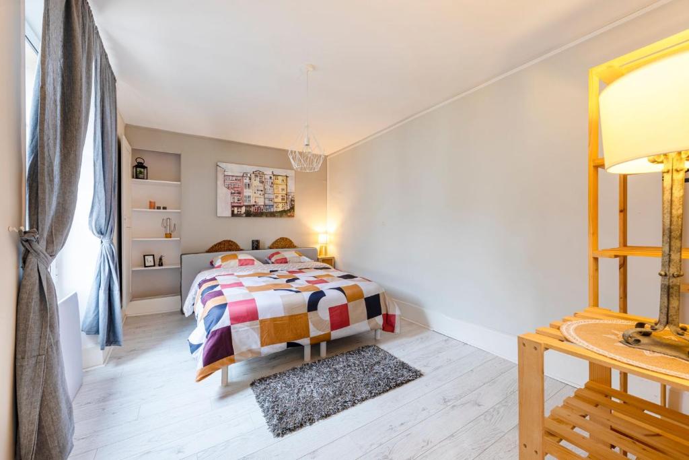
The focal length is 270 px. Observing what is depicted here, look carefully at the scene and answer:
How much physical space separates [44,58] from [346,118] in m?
2.56

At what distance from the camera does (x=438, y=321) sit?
116 inches

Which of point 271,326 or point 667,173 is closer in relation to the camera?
point 667,173

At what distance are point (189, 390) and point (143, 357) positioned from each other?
79 centimetres

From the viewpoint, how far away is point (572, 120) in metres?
1.94

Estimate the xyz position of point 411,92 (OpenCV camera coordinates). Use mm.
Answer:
(658, -1348, 2660)

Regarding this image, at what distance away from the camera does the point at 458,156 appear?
2721 millimetres

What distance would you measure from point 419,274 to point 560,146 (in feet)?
5.83

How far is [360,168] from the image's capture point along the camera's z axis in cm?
412

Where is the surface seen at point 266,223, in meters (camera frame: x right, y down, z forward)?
(-1.28, -0.10, 4.44)

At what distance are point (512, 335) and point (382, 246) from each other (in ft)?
5.94

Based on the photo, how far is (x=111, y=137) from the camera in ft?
7.52

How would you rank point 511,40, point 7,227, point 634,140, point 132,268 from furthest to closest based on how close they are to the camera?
point 132,268
point 511,40
point 7,227
point 634,140

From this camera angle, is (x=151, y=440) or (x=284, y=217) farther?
(x=284, y=217)

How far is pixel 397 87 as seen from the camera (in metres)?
2.55

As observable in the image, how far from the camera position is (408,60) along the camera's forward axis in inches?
84.9

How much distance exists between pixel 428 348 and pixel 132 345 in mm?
2841

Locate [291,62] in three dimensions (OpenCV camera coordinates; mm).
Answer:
(-423, -1341, 2168)

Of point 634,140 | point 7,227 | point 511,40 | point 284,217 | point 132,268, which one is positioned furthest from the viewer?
point 284,217

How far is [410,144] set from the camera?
3.25m

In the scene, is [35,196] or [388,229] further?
[388,229]

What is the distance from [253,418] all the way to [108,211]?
79.1 inches

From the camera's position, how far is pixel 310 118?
326cm
